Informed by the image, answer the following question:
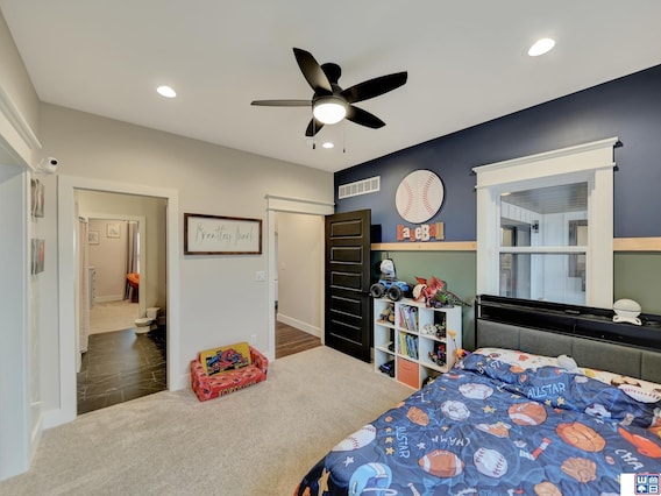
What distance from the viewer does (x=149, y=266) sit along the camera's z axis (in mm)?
4933

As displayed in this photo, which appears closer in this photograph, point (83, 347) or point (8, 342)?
point (8, 342)

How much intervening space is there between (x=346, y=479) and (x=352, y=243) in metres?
2.78

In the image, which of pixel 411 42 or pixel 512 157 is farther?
pixel 512 157

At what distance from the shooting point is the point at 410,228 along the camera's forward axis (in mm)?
3308

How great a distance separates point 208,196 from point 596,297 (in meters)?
3.64

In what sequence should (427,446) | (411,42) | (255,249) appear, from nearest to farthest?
(427,446)
(411,42)
(255,249)

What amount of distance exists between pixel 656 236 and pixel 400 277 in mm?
2115

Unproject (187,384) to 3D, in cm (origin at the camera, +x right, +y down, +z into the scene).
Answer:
(-150, 144, 292)

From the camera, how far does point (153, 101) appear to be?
7.47 ft

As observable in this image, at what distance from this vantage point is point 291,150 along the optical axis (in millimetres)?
3343

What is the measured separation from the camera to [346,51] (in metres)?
1.69

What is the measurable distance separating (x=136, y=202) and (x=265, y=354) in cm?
374

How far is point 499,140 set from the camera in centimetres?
254

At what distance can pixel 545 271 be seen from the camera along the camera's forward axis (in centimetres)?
245

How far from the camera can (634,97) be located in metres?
1.89

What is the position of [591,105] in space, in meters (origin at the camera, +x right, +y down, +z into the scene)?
(1.97, -1.07, 2.05)

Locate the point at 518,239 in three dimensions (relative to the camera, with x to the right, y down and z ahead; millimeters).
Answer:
(1809, -82, 2633)

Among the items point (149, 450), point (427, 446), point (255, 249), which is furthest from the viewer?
point (255, 249)

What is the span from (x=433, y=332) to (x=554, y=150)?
6.23ft

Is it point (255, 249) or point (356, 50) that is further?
point (255, 249)

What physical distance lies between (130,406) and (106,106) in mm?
2651

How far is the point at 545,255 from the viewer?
2463mm
